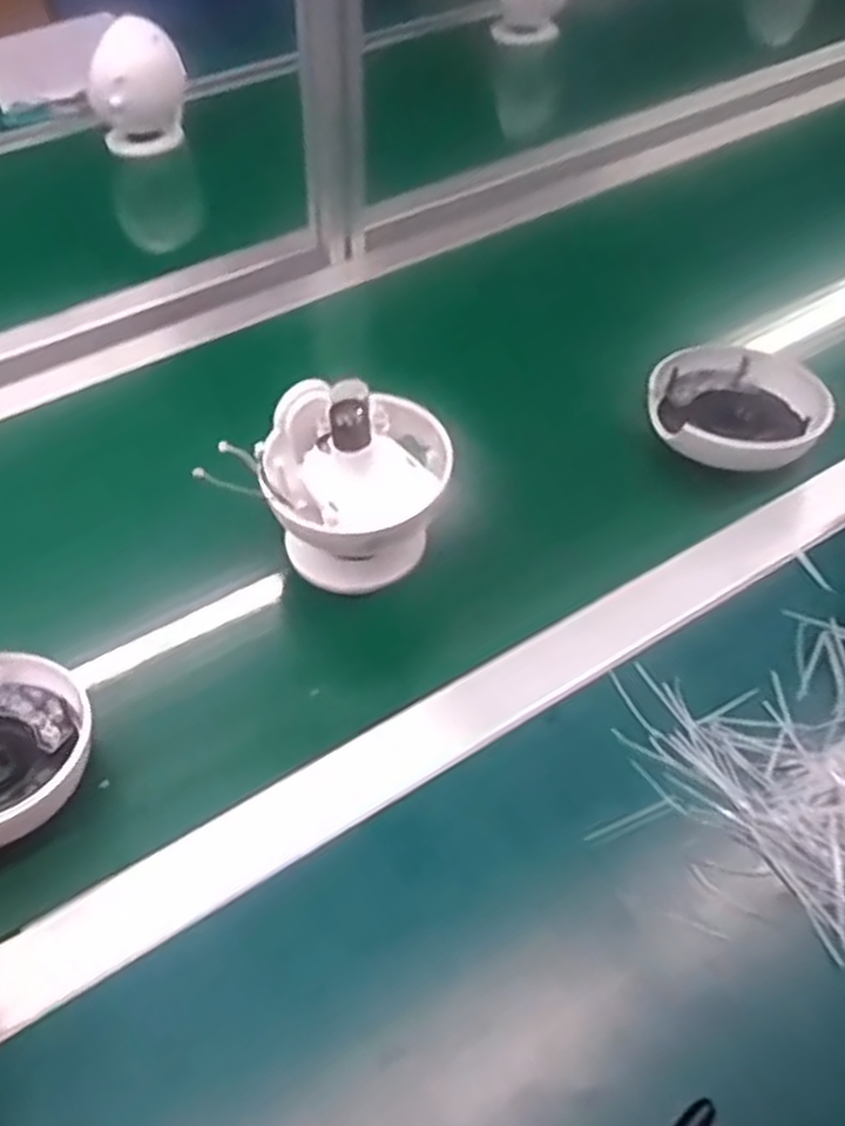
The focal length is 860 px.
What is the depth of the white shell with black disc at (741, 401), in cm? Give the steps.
Opposite edges: (647, 382), (834, 419)
Actual span ~ 13.6 cm
Span in pixels = sqrt((834 - 647)**2 + (419 - 382)**2) = 191 px
Depth = focal length * actual span / span in pixels = 860 * 13.6 / 191 = 61.2 cm
